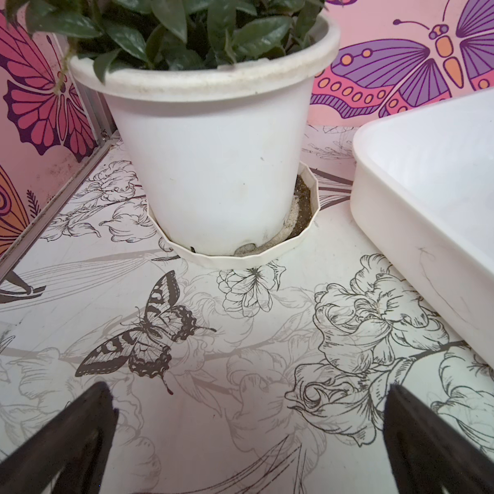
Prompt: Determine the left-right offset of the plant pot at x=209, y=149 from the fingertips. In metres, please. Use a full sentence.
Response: The off-center distance of the plant pot at x=209, y=149 from the gripper centerline is 0.022 metres left.

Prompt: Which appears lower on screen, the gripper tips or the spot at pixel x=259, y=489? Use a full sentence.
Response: The spot at pixel x=259, y=489 is lower in the 2D image.

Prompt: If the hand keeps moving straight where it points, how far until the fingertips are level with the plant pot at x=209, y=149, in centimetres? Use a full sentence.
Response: The forward distance from the fingertips along the tool axis to the plant pot at x=209, y=149 is 9.5 centimetres.

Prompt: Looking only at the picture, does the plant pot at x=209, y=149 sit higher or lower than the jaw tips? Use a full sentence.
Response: In the picture, the plant pot at x=209, y=149 appears higher than the jaw tips.

